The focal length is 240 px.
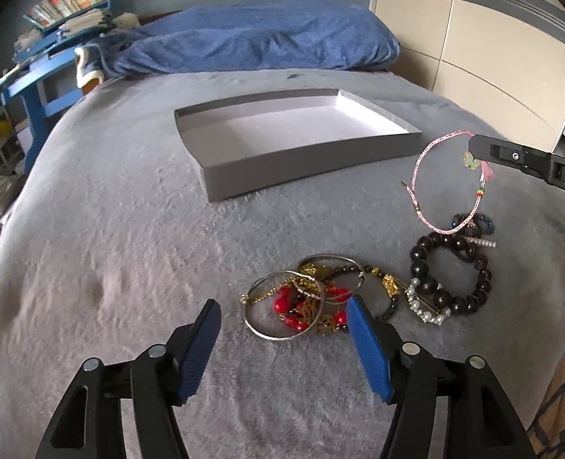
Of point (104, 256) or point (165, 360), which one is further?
point (104, 256)

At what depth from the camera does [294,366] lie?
0.116 meters

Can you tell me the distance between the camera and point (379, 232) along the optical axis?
0.191 m

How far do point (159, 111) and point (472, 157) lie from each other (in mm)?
488

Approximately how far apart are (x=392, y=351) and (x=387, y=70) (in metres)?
1.279

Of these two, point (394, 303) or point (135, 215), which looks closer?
point (394, 303)

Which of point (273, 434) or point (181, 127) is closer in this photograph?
point (273, 434)

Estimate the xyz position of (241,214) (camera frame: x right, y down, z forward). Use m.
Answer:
(-0.033, -0.012, 0.198)

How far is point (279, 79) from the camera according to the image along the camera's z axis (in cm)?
55.3

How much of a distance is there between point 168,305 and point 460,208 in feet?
0.982

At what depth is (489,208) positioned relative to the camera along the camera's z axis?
23.4 centimetres

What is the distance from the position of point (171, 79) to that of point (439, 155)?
2.535ft

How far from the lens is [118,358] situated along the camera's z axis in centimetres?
10.7

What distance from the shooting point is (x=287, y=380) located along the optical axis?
11.1cm

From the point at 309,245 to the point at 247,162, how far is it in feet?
0.268

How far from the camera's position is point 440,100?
657 mm

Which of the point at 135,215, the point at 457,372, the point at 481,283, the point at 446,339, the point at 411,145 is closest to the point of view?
the point at 457,372

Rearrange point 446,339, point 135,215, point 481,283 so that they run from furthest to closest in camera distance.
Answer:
point 135,215 → point 481,283 → point 446,339

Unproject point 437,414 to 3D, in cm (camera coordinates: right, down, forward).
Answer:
(9.0, 10.5, 8.8)

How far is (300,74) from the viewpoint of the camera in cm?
64.7

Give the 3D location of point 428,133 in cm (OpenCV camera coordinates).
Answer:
(28.0, -18.9, 38.4)

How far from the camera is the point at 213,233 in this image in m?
0.182

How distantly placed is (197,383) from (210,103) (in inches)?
13.40
